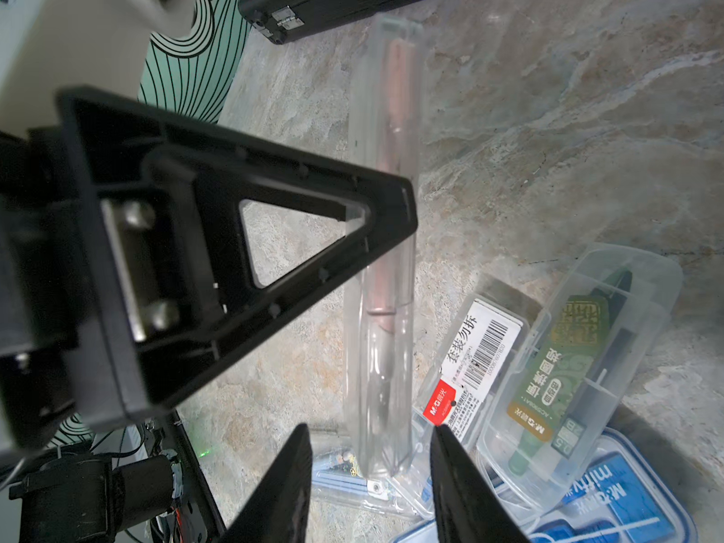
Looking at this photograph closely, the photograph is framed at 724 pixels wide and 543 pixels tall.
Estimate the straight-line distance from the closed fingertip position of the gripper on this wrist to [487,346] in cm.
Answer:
11.6

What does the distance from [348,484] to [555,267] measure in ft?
0.681

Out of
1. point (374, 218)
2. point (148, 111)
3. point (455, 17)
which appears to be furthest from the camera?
point (455, 17)

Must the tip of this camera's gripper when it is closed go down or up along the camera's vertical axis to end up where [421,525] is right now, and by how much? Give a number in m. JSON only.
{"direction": "down", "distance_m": 0.099}

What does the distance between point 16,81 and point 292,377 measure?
266mm

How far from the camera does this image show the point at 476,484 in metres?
0.069

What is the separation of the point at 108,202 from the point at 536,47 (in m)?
0.263

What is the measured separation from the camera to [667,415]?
0.149 metres

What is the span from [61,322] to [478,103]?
0.257 meters

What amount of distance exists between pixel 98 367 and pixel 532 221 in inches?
8.51

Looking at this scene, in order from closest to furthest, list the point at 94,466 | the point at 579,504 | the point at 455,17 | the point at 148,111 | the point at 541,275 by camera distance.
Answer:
the point at 148,111 → the point at 579,504 → the point at 541,275 → the point at 455,17 → the point at 94,466

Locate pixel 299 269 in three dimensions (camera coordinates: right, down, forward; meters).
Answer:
(-0.017, -0.001, 0.083)

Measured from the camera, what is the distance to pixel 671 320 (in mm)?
153

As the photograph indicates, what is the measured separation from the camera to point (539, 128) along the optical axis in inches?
7.91

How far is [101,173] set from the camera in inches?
2.45

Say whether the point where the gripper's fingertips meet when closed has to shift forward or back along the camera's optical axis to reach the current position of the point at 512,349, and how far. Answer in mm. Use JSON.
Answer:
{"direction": "forward", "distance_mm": 87}

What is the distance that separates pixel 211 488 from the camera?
0.367m

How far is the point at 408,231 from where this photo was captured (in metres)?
0.094

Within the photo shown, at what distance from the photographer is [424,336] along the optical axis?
225mm

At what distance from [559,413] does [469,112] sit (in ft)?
0.645

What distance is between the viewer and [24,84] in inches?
2.90

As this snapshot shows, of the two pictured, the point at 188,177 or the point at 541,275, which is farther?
the point at 541,275

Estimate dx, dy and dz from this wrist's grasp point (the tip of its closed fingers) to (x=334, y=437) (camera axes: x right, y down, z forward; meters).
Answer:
(-0.024, 0.076, 0.154)

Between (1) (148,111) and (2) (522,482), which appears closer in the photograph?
(1) (148,111)

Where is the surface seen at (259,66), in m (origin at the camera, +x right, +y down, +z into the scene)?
(-0.142, -0.267, 0.422)

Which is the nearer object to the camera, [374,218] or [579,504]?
[374,218]

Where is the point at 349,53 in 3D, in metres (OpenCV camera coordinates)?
(-0.013, -0.216, 0.321)
